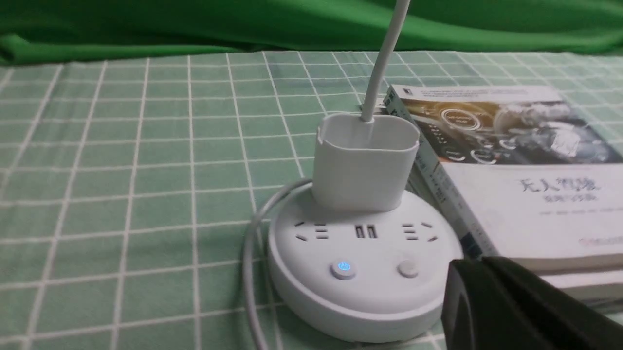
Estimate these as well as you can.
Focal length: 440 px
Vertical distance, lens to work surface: 0.259 metres
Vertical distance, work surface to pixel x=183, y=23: 0.036 metres
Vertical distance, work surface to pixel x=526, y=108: 0.043 metres
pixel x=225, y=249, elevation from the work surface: 0.000 metres
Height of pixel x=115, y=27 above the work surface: 0.028 metres
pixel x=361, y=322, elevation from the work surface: 0.029 metres
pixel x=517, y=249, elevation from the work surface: 0.047 metres
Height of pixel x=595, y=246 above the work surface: 0.047 metres
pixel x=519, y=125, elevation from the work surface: 0.043 metres
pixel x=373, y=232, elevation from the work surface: 0.036 metres
